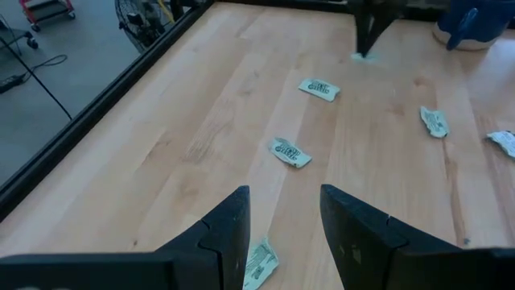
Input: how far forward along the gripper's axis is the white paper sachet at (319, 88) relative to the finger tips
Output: 0.329m
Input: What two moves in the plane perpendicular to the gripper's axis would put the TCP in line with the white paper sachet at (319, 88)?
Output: right 0.084m; up 0.003m
